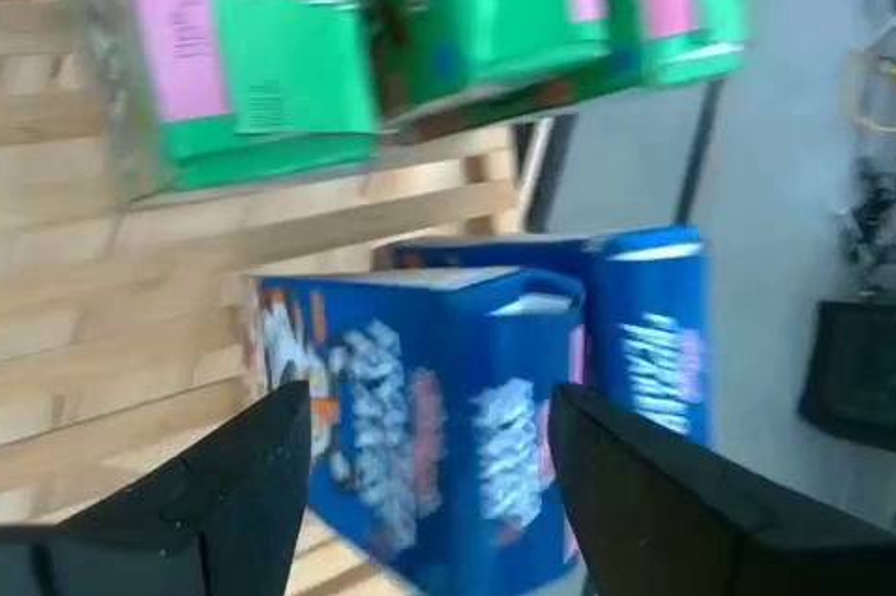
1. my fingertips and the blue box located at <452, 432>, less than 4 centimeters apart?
yes
